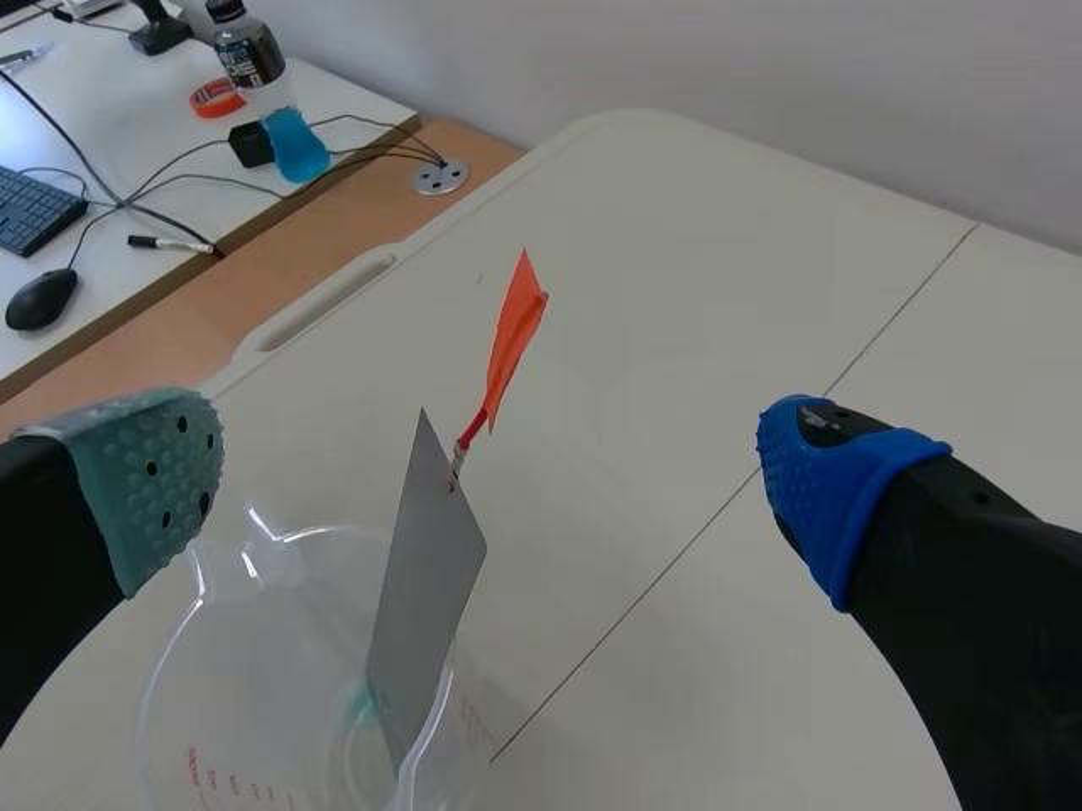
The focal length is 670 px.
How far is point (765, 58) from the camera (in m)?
0.54
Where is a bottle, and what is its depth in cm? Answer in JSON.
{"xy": [245, 46], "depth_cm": 75.8}
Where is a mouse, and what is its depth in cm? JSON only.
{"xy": [39, 303], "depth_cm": 79.0}
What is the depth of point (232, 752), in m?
0.21
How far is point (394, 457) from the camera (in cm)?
33.6
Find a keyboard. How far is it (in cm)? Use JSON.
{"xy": [39, 210], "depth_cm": 93.2}
